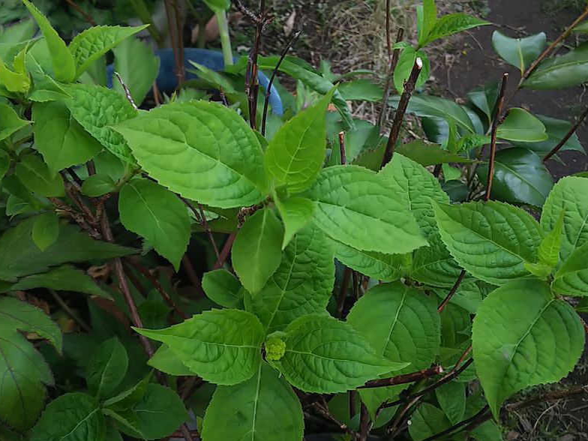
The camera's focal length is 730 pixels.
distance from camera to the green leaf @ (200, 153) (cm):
45
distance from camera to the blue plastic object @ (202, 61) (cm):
127
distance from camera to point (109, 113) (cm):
50
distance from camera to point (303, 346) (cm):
50
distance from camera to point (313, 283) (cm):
51
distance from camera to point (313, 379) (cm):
49
